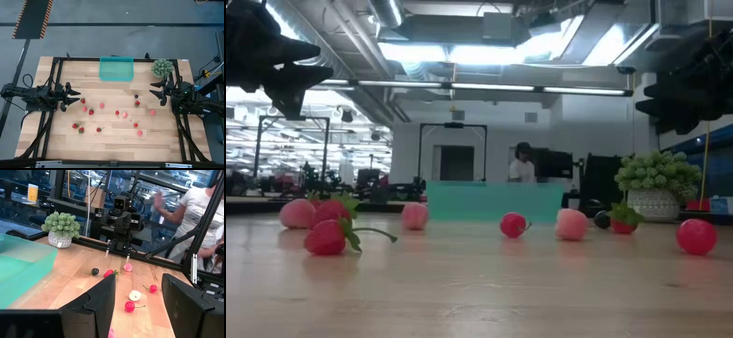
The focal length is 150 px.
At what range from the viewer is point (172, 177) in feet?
10.08

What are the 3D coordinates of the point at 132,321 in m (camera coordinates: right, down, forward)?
(0.049, 0.158, 0.349)

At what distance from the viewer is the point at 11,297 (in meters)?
0.31

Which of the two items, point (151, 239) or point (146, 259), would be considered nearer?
point (146, 259)

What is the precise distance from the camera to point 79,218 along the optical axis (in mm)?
1160

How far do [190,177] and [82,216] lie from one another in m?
2.94

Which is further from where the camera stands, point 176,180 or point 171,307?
point 176,180

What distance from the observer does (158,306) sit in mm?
430

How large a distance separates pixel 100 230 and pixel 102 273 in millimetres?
649

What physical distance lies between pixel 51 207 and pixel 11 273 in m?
0.92

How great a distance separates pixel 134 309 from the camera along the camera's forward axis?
0.39 metres

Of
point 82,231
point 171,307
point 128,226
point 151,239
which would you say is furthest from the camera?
point 82,231

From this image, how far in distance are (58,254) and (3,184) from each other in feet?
8.05

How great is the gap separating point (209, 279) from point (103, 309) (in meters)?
0.87

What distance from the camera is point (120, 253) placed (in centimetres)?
76.2

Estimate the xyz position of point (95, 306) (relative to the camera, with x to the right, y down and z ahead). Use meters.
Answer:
(-0.007, 0.022, 0.065)

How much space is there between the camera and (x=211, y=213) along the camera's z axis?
67.5 centimetres

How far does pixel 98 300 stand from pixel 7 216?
410.7 centimetres

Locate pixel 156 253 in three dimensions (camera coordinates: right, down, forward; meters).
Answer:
(0.229, -0.001, 0.768)

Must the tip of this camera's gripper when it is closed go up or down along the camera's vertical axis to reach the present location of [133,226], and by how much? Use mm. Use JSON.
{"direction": "up", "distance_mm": 126}

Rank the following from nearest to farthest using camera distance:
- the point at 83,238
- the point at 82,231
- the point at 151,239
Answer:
the point at 83,238, the point at 151,239, the point at 82,231

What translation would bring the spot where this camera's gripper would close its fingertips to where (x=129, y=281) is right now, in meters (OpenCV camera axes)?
(0.043, 0.078, 0.422)

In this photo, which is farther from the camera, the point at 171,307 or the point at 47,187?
the point at 47,187

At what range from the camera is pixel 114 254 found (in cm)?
76.4

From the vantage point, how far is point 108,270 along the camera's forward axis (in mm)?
517

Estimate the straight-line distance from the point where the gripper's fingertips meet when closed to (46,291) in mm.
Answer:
335

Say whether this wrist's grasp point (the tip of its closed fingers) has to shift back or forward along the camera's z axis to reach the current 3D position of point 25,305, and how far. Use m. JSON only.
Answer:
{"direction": "forward", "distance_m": 0.215}
